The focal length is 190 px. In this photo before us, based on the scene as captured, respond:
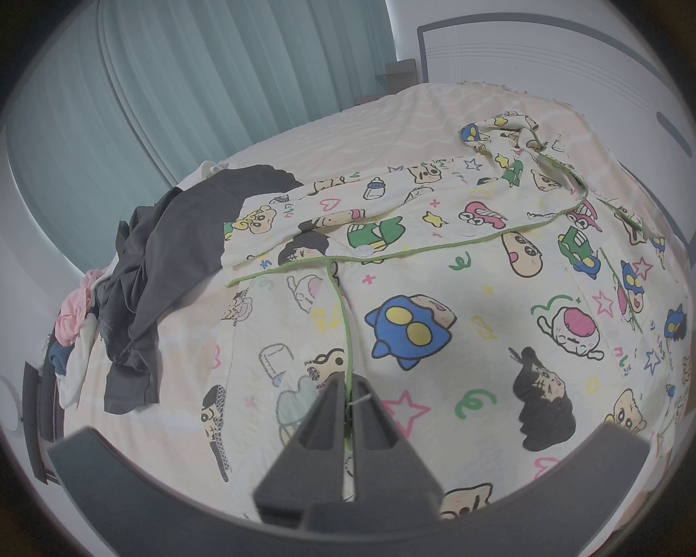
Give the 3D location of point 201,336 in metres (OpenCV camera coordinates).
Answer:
(-0.126, 0.050, 0.133)

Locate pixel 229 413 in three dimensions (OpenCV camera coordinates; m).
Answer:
(-0.076, 0.087, 0.092)

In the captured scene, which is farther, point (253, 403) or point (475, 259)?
point (475, 259)

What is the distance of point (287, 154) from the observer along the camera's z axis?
0.431 meters

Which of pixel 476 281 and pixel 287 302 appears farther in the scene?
pixel 287 302

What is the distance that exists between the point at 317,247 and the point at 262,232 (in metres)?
0.077

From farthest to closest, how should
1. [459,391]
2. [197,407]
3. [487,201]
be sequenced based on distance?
[487,201] → [197,407] → [459,391]

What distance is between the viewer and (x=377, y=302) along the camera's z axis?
0.115 m

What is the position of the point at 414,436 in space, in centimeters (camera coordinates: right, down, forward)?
(3.3, 7.7, 7.2)

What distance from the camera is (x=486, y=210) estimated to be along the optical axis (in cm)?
14.2

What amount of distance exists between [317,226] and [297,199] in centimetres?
7.5

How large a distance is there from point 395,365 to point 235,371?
0.105m

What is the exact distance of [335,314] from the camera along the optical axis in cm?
11.3

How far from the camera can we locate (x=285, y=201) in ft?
0.687

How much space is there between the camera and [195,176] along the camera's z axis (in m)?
0.277

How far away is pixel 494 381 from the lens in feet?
0.244

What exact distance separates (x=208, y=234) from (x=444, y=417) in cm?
26.1

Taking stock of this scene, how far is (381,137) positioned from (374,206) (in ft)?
0.940

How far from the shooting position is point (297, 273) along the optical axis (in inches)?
5.82

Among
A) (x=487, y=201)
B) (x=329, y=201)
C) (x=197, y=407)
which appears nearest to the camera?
(x=197, y=407)

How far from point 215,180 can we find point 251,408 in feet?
1.001

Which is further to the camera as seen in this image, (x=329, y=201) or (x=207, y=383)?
(x=329, y=201)

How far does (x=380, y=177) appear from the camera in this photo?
206mm
